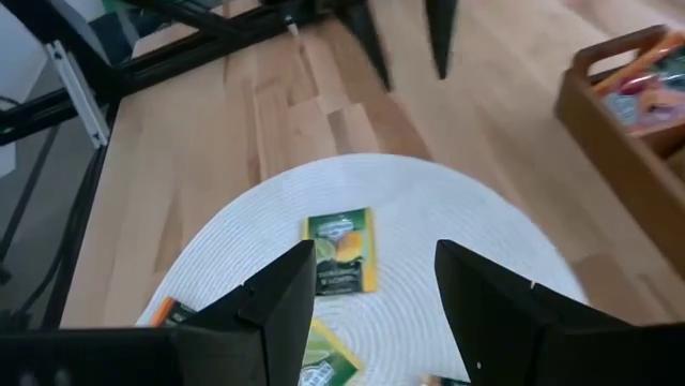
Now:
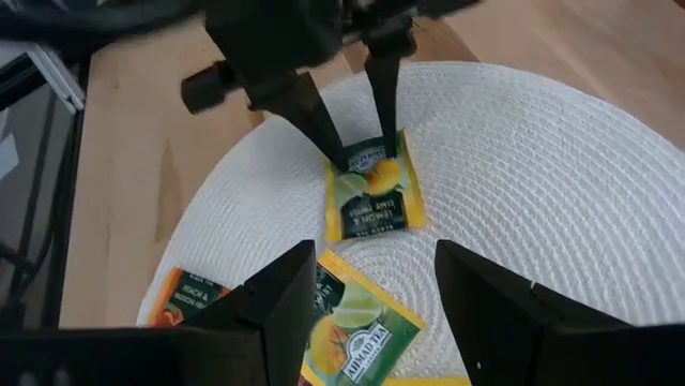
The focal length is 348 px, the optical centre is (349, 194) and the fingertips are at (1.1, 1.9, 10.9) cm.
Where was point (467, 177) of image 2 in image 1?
[411, 254]
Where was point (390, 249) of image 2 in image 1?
[344, 304]
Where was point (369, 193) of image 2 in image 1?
[336, 259]
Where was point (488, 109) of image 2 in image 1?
[434, 202]
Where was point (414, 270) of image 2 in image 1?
[360, 322]
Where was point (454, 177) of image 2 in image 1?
[402, 253]
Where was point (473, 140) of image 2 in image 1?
[420, 225]
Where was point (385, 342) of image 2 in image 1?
[329, 377]
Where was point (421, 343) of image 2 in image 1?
[357, 381]
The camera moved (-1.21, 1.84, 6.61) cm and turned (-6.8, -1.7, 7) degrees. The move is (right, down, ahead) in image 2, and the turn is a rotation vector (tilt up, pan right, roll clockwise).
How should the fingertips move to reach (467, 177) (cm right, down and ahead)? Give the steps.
In image 1: (411, 254)
Lens distortion: small
Corrected for the turn = (411, 254) rotated by (6.8, 1.7, -7) degrees = (425, 204)
Shift in x = 425 − 467 = -42 px
Pixels from centre = 425 − 349 = 76 px
Depth = (focal length × move right − pixels from centre × move ahead) ÷ shift = (348 × (-1.21) − 76 × 6.61) ÷ (-42) = (-421.08 − 502.36) ÷ (-42) = -923.44 ÷ (-42) = 22.0 cm
Right of the camera = (x − centre x) × depth ÷ focal length = (467 − 349) × 22.0 ÷ 348 = 7.5 cm
Down from the camera = (y − centre y) × depth ÷ focal length = (177 − 194) × 22.0 ÷ 348 = -1.1 cm
From the fingertips = (right, down, depth) − fingertips = (7.5, -1.1, 22.0) − (1.1, 1.9, 10.9) = (6.4, -3.0, 11.1) cm
Would the fingertips close on that exact spot? no
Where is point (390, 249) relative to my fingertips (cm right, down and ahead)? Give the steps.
In image 1: (344, 304)
Lens distortion: small
Corrected for the turn = (344, 304) rotated by (6.8, 1.7, -7) degrees = (365, 259)
Shift in x = 365 − 390 = -25 px
Pixels from centre = 365 − 349 = 16 px
Depth = (focal length × move right − pixels from centre × move ahead) ÷ shift = (348 × (-1.21) − 16 × 6.61) ÷ (-25) = (-421.08 − 105.76) ÷ (-25) = -526.84 ÷ (-25) = 21.1 cm
Right of the camera = (x − centre x) × depth ÷ focal length = (390 − 349) × 21.1 ÷ 348 = 2.5 cm
Down from the camera = (y − centre y) × depth ÷ focal length = (249 − 194) × 21.1 ÷ 348 = 3.3 cm
From the fingertips = (right, down, depth) − fingertips = (2.5, 3.3, 21.1) − (1.1, 1.9, 10.9) = (1.4, 1.4, 10.2) cm
Would the fingertips close on that exact spot? no
